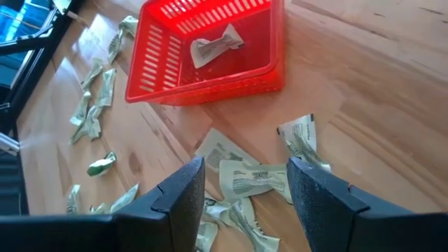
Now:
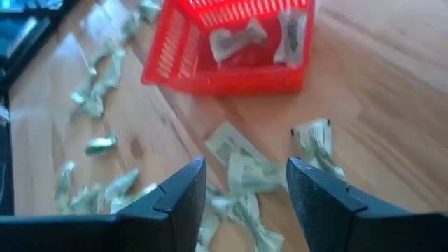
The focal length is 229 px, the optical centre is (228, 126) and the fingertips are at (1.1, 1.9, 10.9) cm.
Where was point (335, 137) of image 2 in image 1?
[319, 132]
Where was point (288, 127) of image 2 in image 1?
[274, 127]
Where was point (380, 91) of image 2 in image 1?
[359, 78]
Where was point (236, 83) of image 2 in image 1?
[217, 89]
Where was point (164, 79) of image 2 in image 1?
[148, 94]
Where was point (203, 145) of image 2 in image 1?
[195, 154]
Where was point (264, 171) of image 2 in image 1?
[254, 174]
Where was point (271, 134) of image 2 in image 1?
[257, 136]
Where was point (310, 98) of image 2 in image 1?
[292, 94]
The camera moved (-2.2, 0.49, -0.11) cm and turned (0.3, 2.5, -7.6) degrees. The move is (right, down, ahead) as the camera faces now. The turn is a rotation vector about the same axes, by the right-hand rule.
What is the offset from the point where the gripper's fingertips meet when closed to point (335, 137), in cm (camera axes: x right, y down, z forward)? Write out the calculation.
Same point in image 1: (319, 132)
Lens distortion: small
Without the rotation = (319, 132) rotated by (-0.3, -2.5, 7.6) degrees = (306, 144)
Disparity in x = 306 - 335 = -29 px
Pixels from centre = 306 - 228 = 78 px
Depth = (focal length * move right - pixels from centre * move ahead) / disparity = (229 * (-2.2) - 78 * (-0.11)) / (-29) = (-503.8 - (-8.58)) / (-29) = -495.22 / (-29) = 17.1 cm
Right of the camera = (x - centre x) * depth / focal length = (335 - 228) * 17.1 / 229 = 8.0 cm
Down from the camera = (y - centre y) * depth / focal length = (137 - 126) * 17.1 / 229 = 0.8 cm
From the fingertips = (right, down, depth) - fingertips = (8.0, 0.8, 17.1) - (1.1, 1.9, 10.9) = (6.9, -1.1, 6.2) cm
Between the fingers? no
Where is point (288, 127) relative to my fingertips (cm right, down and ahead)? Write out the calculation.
Same point in image 1: (274, 127)
Lens distortion: small
Without the rotation = (274, 127) rotated by (-0.3, -2.5, 7.6) degrees = (263, 134)
Disparity in x = 263 - 288 = -25 px
Pixels from centre = 263 - 228 = 35 px
Depth = (focal length * move right - pixels from centre * move ahead) / disparity = (229 * (-2.2) - 35 * (-0.11)) / (-25) = (-503.8 - (-3.85)) / (-25) = -499.95 / (-25) = 20.0 cm
Right of the camera = (x - centre x) * depth / focal length = (288 - 228) * 20.0 / 229 = 5.2 cm
Down from the camera = (y - centre y) * depth / focal length = (127 - 126) * 20.0 / 229 = 0.1 cm
From the fingertips = (right, down, depth) - fingertips = (5.2, 0.1, 20.0) - (1.1, 1.9, 10.9) = (4.1, -1.8, 9.1) cm
Between the fingers? no
